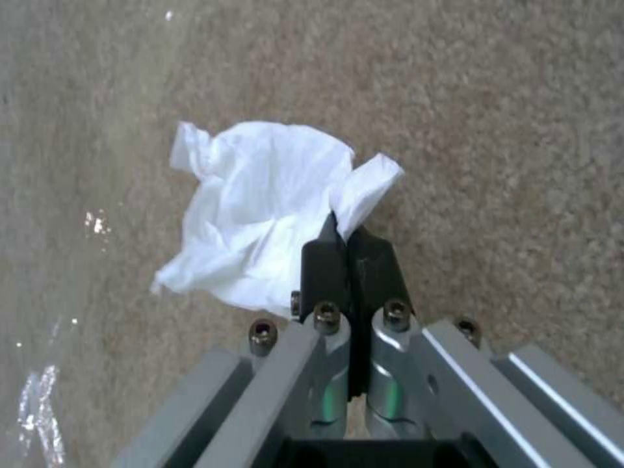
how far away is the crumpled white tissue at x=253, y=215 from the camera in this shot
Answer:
151 mm
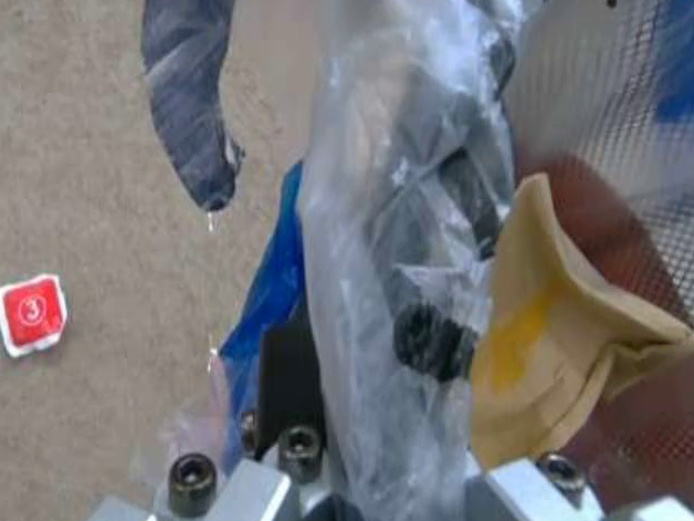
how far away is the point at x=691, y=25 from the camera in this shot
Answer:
173 mm
